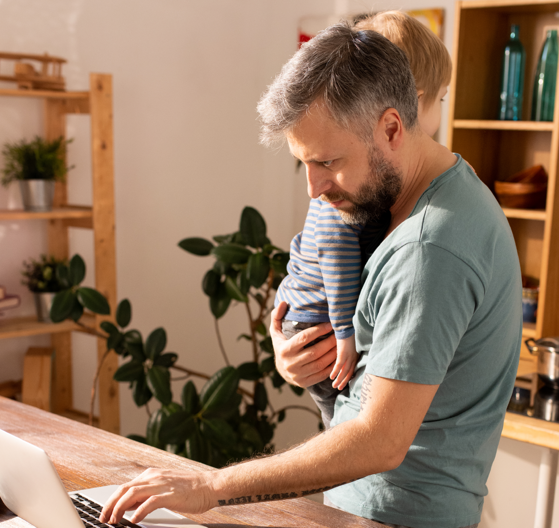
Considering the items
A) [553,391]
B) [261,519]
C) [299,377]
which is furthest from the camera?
[553,391]

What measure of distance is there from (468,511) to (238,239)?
1.65 m

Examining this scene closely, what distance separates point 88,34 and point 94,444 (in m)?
2.10

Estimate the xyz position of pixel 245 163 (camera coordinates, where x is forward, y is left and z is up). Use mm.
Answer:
(3484, 193, 569)

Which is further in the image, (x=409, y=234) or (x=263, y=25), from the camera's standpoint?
(x=263, y=25)

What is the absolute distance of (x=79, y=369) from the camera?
9.62ft

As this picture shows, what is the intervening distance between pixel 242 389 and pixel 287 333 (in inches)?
57.9

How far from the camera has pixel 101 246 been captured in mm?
2674

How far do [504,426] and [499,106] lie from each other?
128cm

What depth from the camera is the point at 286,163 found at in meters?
3.43

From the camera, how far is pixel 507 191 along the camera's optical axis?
2379 millimetres

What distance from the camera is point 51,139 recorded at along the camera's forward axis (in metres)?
2.74

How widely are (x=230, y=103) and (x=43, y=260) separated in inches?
53.5

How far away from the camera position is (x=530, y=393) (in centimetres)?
208

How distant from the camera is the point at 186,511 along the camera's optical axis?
98 cm

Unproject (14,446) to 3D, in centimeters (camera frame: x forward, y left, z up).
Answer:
(88, 38, -26)

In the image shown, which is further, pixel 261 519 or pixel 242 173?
pixel 242 173

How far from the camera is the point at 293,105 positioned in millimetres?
951

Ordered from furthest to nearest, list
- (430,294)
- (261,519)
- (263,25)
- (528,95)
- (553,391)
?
(263,25) > (528,95) > (553,391) > (261,519) > (430,294)

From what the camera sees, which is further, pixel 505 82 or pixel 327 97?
pixel 505 82

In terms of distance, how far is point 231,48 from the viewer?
335cm

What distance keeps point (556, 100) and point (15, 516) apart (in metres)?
2.04

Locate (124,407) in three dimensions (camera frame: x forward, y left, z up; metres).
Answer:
(3.13, 0.79, -0.73)
